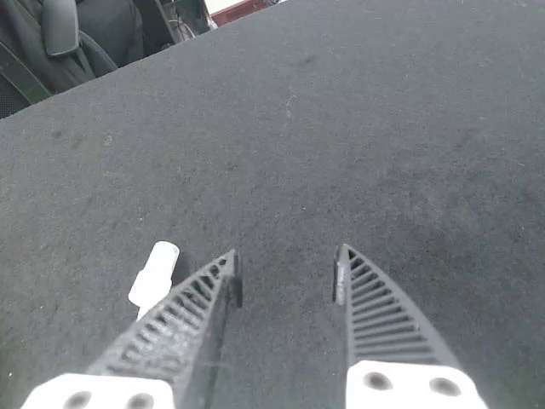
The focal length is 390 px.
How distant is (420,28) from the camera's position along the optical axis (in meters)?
0.33

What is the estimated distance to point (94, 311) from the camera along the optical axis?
0.851ft

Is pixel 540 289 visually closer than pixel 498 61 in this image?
Yes

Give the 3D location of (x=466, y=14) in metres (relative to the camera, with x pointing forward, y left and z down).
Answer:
(0.327, -0.168, -0.157)

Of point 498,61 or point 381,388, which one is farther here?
point 498,61

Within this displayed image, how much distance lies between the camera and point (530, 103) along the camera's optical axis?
0.886 ft

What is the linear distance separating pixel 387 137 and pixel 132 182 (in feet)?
0.66

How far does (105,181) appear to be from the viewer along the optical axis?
0.32 meters

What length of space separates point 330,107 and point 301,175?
67 mm

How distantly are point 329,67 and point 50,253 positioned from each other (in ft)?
0.88

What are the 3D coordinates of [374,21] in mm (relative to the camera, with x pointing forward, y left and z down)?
(347, -95, -160)

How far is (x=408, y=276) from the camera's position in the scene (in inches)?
8.96

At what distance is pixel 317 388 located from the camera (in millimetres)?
207

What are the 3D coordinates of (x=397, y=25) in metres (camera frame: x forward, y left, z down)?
(0.338, -0.113, -0.152)

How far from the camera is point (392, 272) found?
0.757ft

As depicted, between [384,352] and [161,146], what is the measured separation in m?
0.28

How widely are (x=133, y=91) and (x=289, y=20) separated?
166 millimetres

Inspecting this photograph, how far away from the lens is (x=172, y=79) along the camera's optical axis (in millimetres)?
368

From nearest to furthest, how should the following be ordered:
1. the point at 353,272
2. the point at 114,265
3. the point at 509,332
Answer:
the point at 353,272, the point at 509,332, the point at 114,265

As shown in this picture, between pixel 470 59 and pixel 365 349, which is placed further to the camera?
pixel 470 59

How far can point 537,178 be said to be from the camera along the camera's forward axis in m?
0.24

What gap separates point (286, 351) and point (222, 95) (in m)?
0.22

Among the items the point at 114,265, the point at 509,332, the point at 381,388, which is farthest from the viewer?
the point at 114,265
